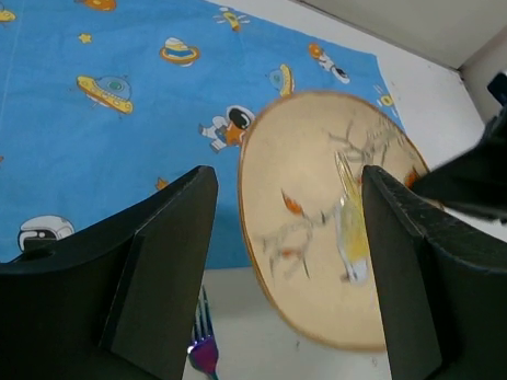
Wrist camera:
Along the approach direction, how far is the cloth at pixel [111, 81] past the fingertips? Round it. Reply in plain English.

21 centimeters more.

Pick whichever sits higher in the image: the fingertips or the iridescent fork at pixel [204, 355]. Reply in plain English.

The fingertips are higher in the image.

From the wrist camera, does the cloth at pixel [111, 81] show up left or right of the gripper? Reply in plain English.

Left, no doubt.

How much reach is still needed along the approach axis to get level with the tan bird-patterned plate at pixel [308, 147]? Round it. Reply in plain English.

12 centimeters from the fingertips.

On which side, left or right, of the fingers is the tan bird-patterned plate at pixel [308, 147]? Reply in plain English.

Right, I think.

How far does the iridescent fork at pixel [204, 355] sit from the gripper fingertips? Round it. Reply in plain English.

My estimate: 25 centimeters.

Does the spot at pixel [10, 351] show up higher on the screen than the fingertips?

No.

